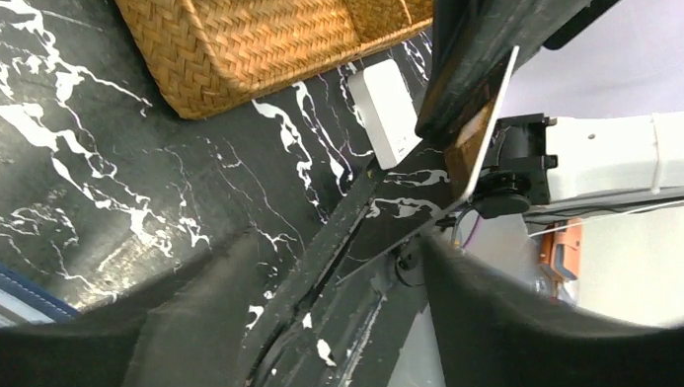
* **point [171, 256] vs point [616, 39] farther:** Point [616, 39].
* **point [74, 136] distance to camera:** 9.2 inches.
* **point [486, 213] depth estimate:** 17.2 inches.
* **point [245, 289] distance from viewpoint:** 4.9 inches.
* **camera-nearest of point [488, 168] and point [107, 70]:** Point [107, 70].
